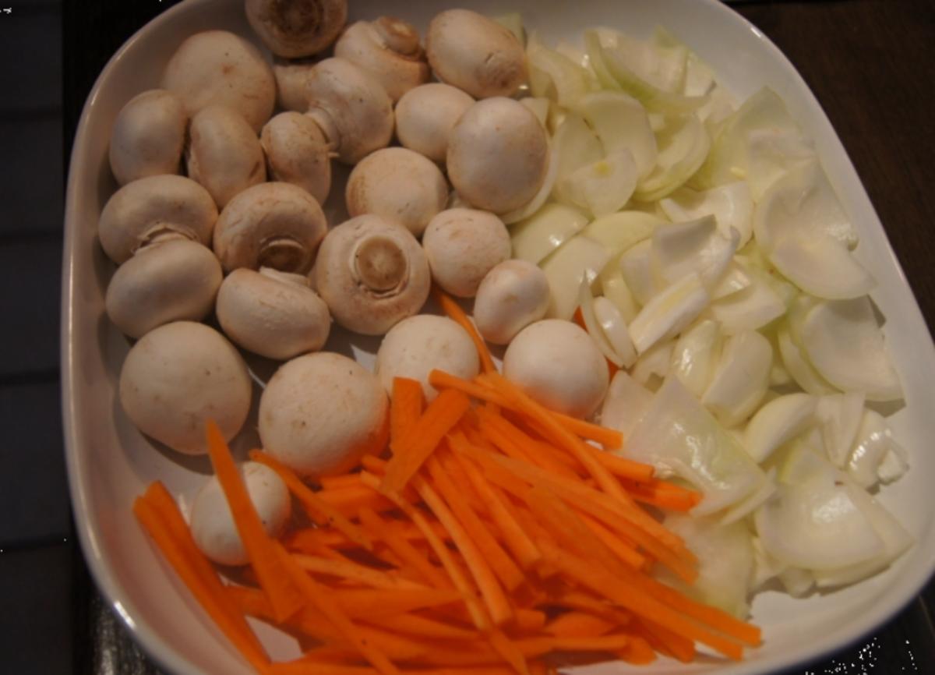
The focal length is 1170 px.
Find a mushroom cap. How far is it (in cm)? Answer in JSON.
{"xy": [185, 385], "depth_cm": 34.2}
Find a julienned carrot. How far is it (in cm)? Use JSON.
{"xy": [252, 530], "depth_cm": 31.9}
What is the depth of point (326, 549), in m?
0.331
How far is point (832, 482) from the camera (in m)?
0.351
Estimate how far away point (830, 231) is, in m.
0.399
